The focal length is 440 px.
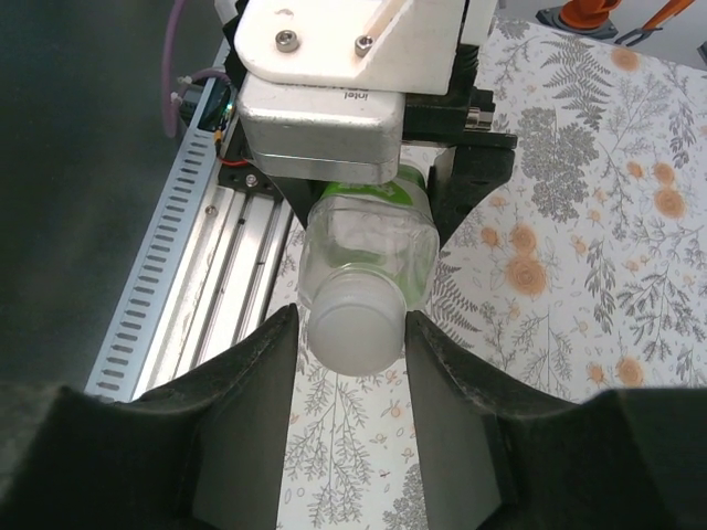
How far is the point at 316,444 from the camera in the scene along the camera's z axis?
15.11 inches

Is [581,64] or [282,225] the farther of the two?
[581,64]

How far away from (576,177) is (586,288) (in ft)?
0.453

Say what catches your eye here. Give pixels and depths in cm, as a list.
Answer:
- white bottle cap (354, 320): 14.0 cm

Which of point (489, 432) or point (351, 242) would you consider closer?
point (489, 432)

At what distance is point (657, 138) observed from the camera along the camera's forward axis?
549 mm

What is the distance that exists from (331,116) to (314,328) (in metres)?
0.068

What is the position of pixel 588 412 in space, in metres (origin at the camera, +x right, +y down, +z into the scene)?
(0.020, 0.013, 0.037)

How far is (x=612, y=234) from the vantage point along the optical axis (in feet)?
1.620

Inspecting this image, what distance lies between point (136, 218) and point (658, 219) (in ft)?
1.909

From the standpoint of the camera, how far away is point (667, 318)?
46.9 cm

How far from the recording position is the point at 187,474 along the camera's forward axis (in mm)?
57

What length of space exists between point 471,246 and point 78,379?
1.295 feet

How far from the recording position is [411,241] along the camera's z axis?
17.5 cm

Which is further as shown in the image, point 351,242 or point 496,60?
point 496,60

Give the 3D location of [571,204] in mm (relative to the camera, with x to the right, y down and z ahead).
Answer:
(250, -68, 499)

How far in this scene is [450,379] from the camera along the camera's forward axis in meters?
0.087

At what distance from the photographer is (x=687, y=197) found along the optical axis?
52.5 cm
